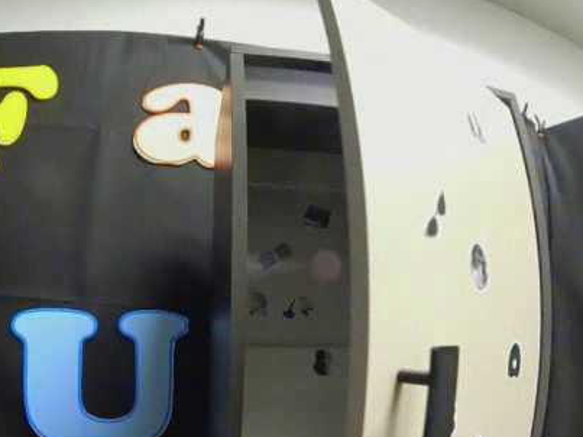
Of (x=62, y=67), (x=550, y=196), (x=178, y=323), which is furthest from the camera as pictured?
(x=550, y=196)

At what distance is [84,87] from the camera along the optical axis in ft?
3.016

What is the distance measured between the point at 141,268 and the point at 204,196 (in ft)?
0.687

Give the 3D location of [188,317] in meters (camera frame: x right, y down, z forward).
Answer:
(-0.189, 0.208, 0.824)

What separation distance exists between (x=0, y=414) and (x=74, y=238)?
40.9cm

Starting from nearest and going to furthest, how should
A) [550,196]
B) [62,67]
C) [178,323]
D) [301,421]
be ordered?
1. [301,421]
2. [178,323]
3. [62,67]
4. [550,196]

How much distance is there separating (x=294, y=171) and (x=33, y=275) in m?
0.528

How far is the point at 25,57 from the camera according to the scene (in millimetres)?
889

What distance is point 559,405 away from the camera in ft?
3.032

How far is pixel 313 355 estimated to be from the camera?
2.427 ft

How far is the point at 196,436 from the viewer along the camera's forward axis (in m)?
0.747

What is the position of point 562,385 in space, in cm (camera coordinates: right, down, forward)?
(70.5, 40.3, 94.7)

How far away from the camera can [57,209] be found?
2.643ft

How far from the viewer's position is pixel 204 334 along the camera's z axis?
0.820 metres

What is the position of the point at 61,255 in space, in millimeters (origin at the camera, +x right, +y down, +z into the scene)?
(-424, 67, 781)

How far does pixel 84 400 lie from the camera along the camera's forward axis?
0.709 meters

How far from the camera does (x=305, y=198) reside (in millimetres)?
833

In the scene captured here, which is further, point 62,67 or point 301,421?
point 62,67

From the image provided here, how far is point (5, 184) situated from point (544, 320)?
0.924 m

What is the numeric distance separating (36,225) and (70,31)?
1.894ft

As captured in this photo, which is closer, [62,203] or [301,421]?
[301,421]

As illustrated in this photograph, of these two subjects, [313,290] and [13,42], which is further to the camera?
[13,42]

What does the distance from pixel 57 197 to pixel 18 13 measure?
2.066 feet
